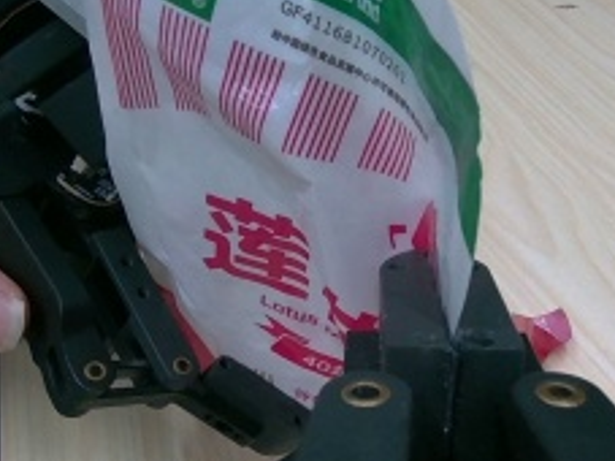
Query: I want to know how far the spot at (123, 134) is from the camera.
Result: 11.4 centimetres.
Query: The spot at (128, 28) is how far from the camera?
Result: 9.7 centimetres.
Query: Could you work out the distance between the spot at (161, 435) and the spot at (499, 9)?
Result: 35.3 centimetres.
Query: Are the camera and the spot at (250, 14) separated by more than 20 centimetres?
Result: No.
